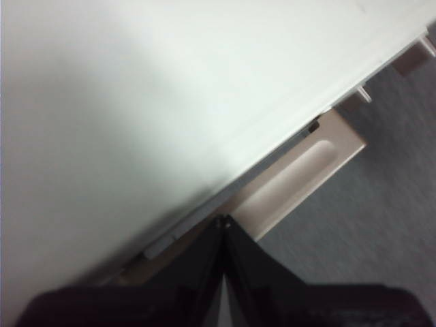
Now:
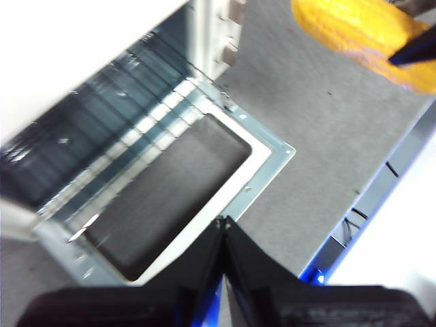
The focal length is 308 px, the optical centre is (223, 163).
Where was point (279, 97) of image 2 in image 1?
[382, 151]
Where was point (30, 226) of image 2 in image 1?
hidden
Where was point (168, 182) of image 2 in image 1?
hidden
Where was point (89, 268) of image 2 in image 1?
out of view
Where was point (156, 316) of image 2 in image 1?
on the gripper
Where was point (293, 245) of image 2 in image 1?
out of view
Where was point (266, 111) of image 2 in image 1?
[364, 168]
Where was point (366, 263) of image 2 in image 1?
out of view
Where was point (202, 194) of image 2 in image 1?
hidden
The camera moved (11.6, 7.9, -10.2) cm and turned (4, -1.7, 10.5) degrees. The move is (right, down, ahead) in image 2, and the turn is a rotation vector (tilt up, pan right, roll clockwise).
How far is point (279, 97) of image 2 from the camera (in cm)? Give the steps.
Match in image 1: (382, 151)
Lens distortion: small
Corrected for the turn = (382, 151) rotated by (-4, 1.7, -10.5) degrees = (390, 142)
Parallax in x = 390 - 279 = 111 px
Pixels from centre = 390 - 223 = 167 px
Depth = (focal length * move right - pixels from centre * move ahead) / parallax = (308 * 11.6 - 167 * (-10.2)) / 111 = (3572.8 - (-1703.4)) / 111 = 5276.2 / 111 = 47.5 cm
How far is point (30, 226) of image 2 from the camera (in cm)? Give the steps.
Match in image 1: hidden, so can't triangulate
Depth by eye ~ 33.6 cm
